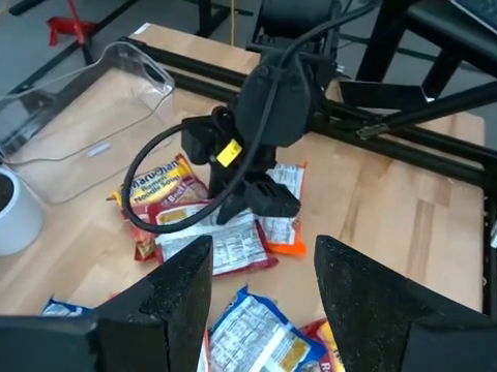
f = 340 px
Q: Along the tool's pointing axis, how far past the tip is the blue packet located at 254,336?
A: 0.193 metres.
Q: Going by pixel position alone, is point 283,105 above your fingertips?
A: Yes.
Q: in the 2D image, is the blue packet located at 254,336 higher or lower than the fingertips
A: Lower.
